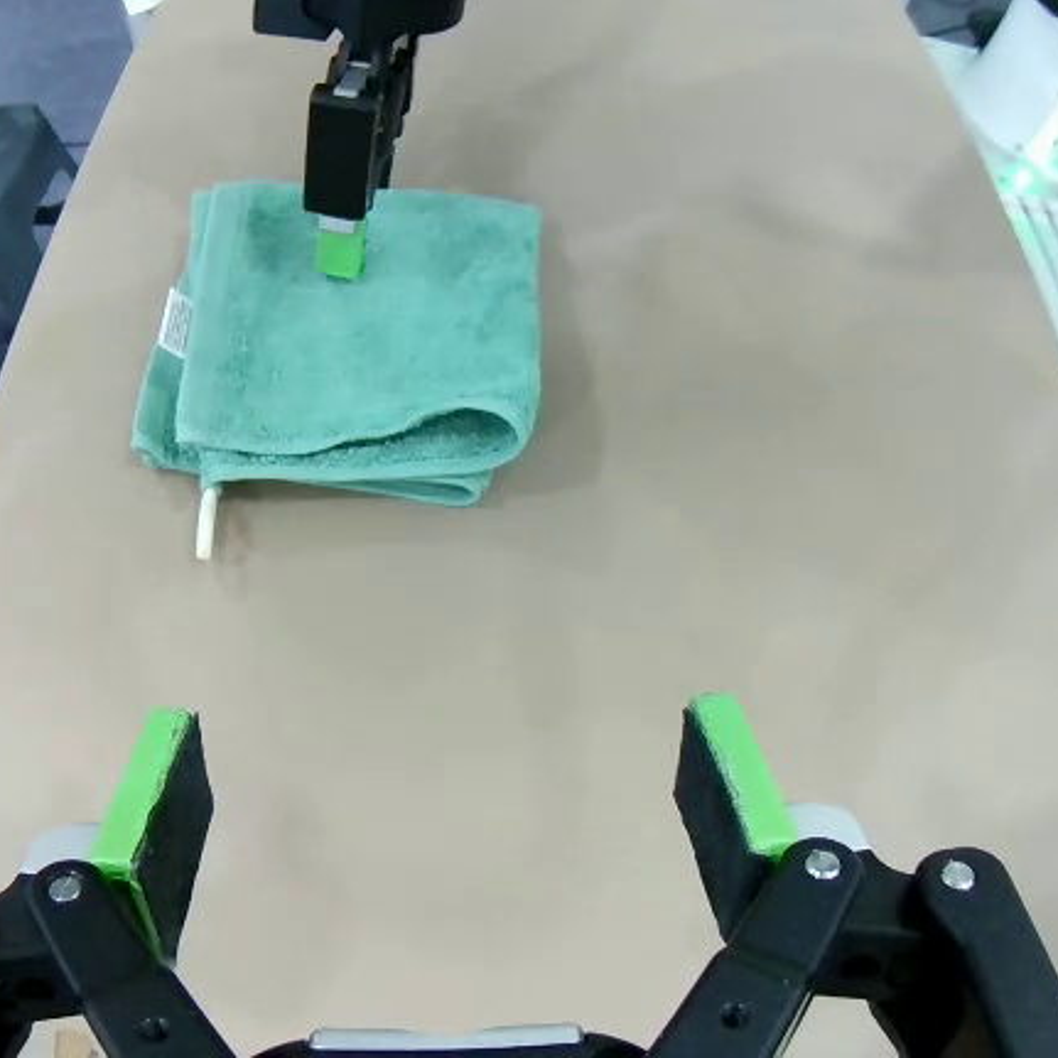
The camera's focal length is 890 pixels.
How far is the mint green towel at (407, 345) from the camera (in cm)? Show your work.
Actual size ~ 16.5 cm
Endpoints: (188, 327), (538, 356)
Apparent size = sqrt((538 - 188)**2 + (356 - 327)**2) = 351 px
Distance = focal length * actual size / apparent size = 890 * 16.5 / 351 = 41.8 cm
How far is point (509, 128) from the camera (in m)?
0.507
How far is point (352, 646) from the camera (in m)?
0.364
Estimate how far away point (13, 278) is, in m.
1.252
